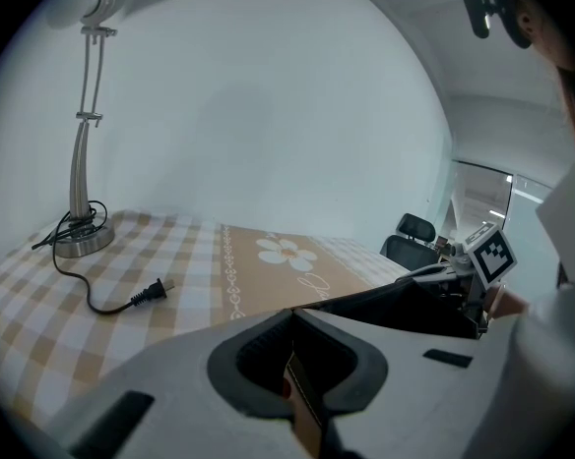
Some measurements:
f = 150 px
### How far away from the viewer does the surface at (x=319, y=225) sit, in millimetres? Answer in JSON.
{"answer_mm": 645}

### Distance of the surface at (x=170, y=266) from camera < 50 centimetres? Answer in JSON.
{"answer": true}

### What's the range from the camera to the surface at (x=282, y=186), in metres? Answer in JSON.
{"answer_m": 0.511}

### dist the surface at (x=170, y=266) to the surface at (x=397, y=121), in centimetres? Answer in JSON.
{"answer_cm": 118.4}

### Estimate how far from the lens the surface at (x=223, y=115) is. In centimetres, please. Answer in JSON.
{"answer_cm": 35.7}

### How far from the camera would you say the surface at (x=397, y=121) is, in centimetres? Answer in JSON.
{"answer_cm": 64.5}

